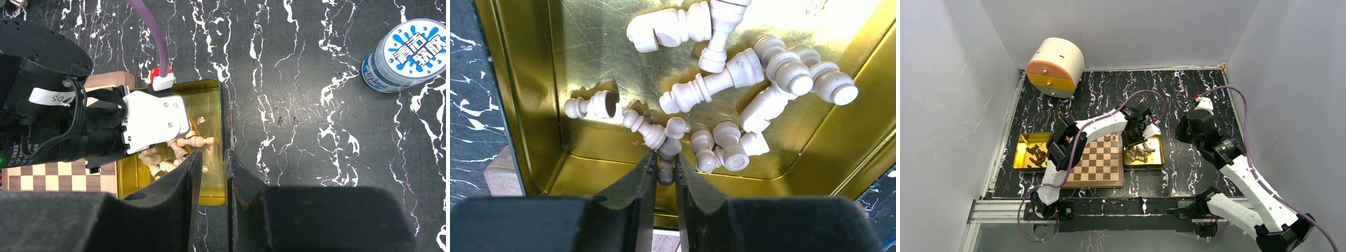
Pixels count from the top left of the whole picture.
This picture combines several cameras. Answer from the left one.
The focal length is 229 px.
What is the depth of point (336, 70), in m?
0.314
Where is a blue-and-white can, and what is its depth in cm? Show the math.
Location: (407, 55)
Edge pixels: (394, 28), (416, 83)
Size in pixels = √((416 - 394)² + (83 - 28)²) = 59 px
Real size ≈ 6.4 cm
Distance from the camera = focal length × real size / size in pixels = 229 × 6.4 / 59 = 24.8 cm
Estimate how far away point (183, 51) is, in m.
0.376
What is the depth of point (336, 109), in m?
0.312
